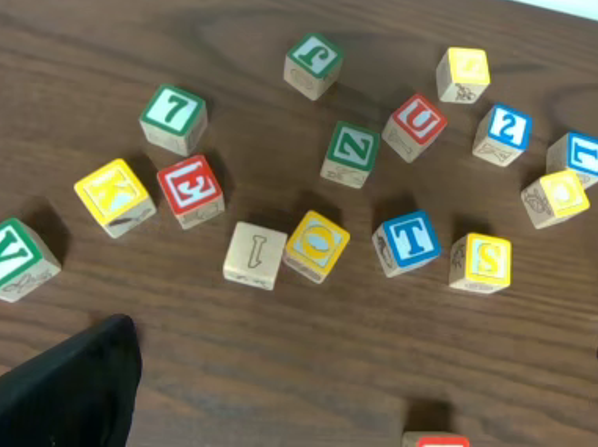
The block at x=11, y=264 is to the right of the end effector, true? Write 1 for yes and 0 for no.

0

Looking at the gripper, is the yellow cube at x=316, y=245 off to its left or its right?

It's left for the yellow cube at x=316, y=245.

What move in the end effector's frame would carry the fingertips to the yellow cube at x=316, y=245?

The gripper should go 2.9 cm to the left, 10.2 cm down and 17.7 cm forward.

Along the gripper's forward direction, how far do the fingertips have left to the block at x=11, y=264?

I'd say 14.1 cm.

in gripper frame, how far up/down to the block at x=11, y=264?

The up/down offset of the block at x=11, y=264 from the tool axis, in the gripper's frame, is 8.9 cm down.

